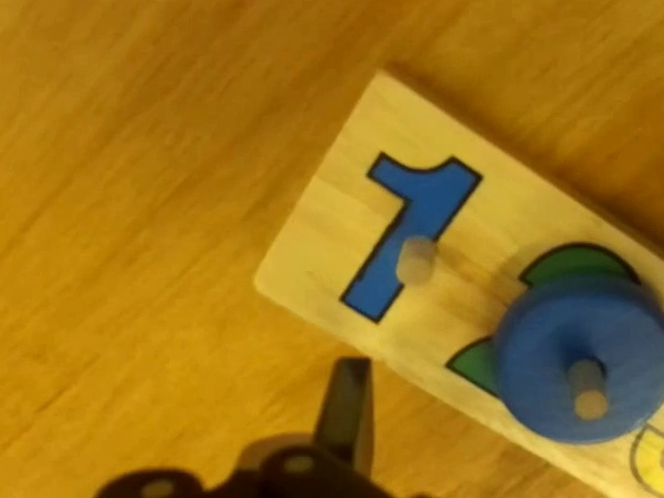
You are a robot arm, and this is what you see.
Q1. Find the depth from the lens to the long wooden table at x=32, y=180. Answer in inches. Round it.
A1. 7

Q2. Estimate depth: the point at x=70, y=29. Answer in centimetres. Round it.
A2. 16

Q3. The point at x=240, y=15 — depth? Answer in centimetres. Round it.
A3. 16

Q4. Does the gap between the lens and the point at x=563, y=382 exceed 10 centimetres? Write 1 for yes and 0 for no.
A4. 1

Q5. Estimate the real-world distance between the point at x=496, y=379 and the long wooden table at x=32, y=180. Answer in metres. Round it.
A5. 0.11

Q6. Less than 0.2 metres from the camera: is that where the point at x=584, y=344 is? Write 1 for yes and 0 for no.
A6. 1

